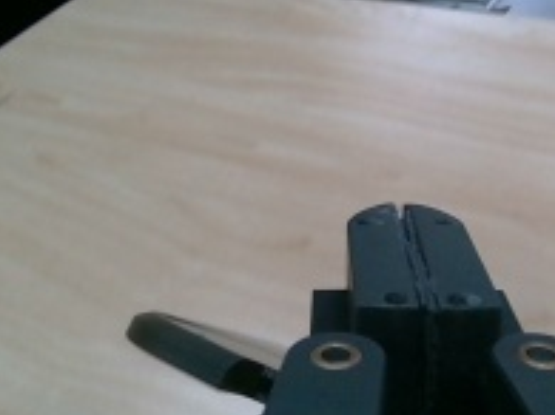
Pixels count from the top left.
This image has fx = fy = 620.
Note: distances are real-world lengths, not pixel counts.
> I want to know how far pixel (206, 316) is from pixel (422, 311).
That's roughly 0.233 metres.
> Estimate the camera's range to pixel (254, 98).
0.426 metres from the camera.
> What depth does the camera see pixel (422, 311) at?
I'd say 0.080 metres.
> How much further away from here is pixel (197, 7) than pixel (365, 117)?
That's about 0.158 metres.
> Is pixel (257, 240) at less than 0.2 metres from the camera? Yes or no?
no
